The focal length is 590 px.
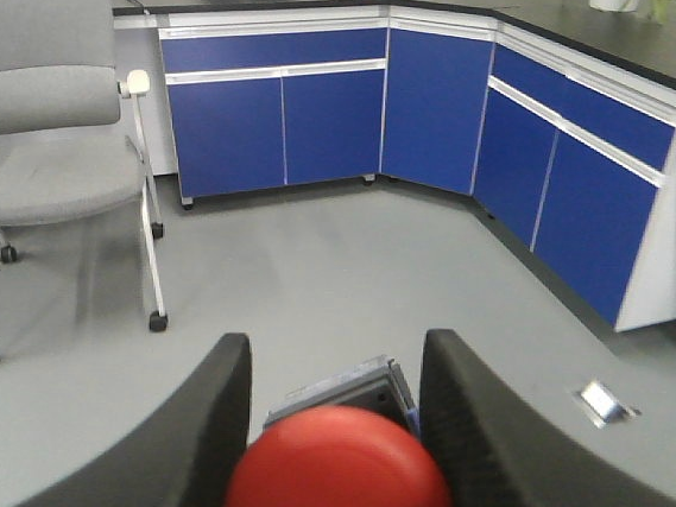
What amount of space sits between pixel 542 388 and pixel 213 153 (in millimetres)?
1341

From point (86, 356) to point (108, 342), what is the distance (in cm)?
6.8

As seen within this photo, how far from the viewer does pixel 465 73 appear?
199.5 cm

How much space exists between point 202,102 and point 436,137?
0.854 metres

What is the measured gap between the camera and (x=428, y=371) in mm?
113

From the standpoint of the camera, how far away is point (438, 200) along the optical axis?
7.616 feet

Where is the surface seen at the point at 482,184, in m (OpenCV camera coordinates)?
(0.531, -0.253, 2.145)

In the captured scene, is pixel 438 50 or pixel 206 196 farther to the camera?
pixel 206 196

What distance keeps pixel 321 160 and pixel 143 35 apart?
764mm

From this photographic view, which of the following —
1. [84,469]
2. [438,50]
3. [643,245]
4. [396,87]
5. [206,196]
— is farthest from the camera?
[206,196]

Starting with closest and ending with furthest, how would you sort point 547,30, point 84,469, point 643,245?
point 84,469 < point 643,245 < point 547,30

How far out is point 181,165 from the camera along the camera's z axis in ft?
6.919

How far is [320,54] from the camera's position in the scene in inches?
80.15

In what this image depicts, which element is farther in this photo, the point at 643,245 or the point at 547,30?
the point at 547,30

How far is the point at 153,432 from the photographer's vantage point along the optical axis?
82mm

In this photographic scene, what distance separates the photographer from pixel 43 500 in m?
0.066

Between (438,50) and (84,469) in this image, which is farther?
(438,50)

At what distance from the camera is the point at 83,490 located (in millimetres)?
68

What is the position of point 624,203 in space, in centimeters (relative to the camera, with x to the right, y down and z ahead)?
(72.3, -12.7, 148.9)

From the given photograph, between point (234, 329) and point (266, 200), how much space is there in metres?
0.773

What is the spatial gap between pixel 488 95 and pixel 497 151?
0.631 ft

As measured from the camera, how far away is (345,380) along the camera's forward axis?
0.174 m

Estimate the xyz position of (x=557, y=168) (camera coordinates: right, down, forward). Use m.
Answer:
(0.641, -0.250, 1.712)
